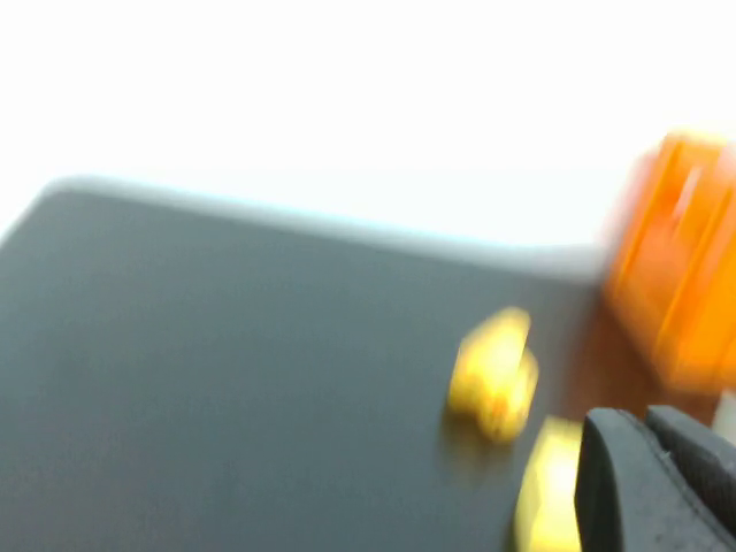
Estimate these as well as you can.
- distance camera to pixel (321, 255) (meters): 0.544
- more distant of pixel (117, 329) / the holder at (684, 276): holder at (684, 276)
- pixel (702, 73) distance from viewpoint (meters): 0.553
- depth of pixel (611, 315) (meters): 0.564
